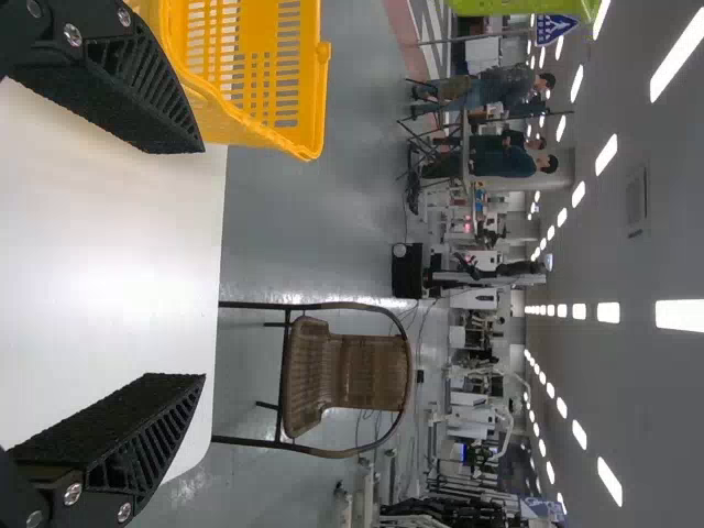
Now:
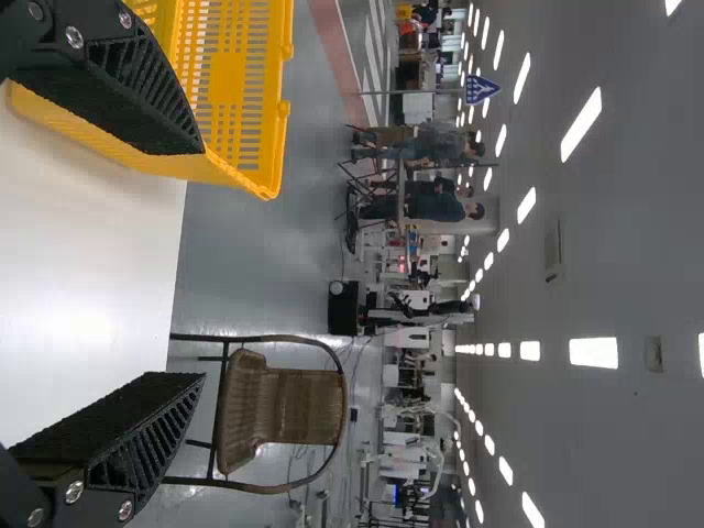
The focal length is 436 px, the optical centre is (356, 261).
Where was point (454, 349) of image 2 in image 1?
[524, 310]
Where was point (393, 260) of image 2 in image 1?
[458, 219]
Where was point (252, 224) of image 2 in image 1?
[311, 189]
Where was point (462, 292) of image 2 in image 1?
[532, 250]
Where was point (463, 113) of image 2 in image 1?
[533, 57]
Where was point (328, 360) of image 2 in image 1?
[392, 325]
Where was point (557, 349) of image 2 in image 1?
[639, 311]
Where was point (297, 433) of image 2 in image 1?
[362, 398]
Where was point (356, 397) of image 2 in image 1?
[423, 358]
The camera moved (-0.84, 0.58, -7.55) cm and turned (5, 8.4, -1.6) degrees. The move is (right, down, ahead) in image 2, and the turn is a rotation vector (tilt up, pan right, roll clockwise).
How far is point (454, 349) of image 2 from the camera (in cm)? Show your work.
In image 1: (524, 310)
Lens distortion: small
Without the rotation = (524, 310) rotated by (-5, -8.4, 1.6) degrees = (454, 350)
Parallax in y = 350 - 349 = 1 px, too small to triangulate
Depth ≈ 873.6 cm
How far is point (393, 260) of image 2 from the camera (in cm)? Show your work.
In image 1: (458, 219)
Lens distortion: small
Without the rotation = (458, 219) rotated by (-5, -8.4, 1.6) degrees = (393, 260)
Parallax in x = 393 - 393 = 0 px, too small to triangulate
Depth ≈ 728.3 cm
